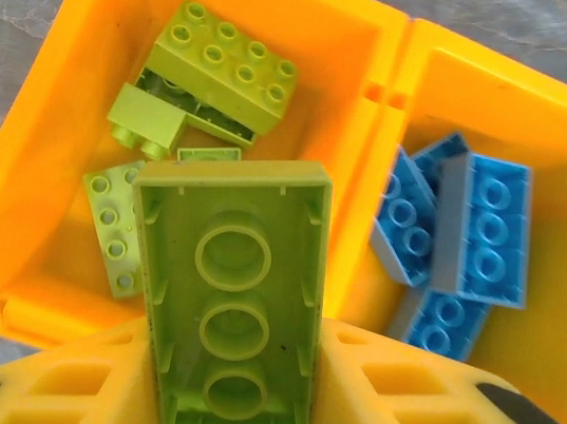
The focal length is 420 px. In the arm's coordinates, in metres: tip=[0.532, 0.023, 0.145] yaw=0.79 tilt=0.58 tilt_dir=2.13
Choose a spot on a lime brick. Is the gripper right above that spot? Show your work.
Lime brick: pixel (234, 277)
Spot straight below the gripper: (234, 337)
Gap right in the picture ≈ -0.002 m
Gap up in the picture ≈ 0.016 m
Picture right, in the arm's axes = (cos(yaw), sin(yaw)) = (cos(0.79), sin(0.79)) = (0.704, 0.710)
Picture up, in the arm's axes = (-sin(yaw), cos(yaw)) = (-0.710, 0.704)
Move = gap right × picture right + gap up × picture up = -0.002 × (0.704, 0.710) + 0.016 × (-0.710, 0.704) = (-0.013, 0.010) m
Goal = tip + move = (0.532, 0.023) + (-0.013, 0.010) = (0.519, 0.033) m
Length of the move = √((-0.013)² + 0.010²) = 0.016 m
Lined up (within 0.02 m)? 0.016 < 0.02, so yes
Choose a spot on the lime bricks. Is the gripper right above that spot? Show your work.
Lime bricks: pixel (219, 66)
Spot straight below the gripper: (234, 337)
Gap right in the picture ≈ 0.006 m (measured parallel to the ground, though from here the point appears left of the landing spot)
Gap up in the picture ≈ 0.095 m
Picture right, in the arm's axes = (cos(yaw), sin(yaw)) = (cos(0.79), sin(0.79)) = (0.704, 0.710)
Picture up, in the arm's axes = (-sin(yaw), cos(yaw)) = (-0.710, 0.704)
Move = gap right × picture right + gap up × picture up = 0.006 × (0.704, 0.710) + 0.095 × (-0.710, 0.704) = (-0.063, 0.071) m
Goal = tip + move = (0.532, 0.023) + (-0.063, 0.071) = (0.469, 0.094) m
Length of the move = √((-0.063)² + 0.071²) = 0.095 m
Lined up (within 0.02 m)? 0.095 ≥ 0.02, so no
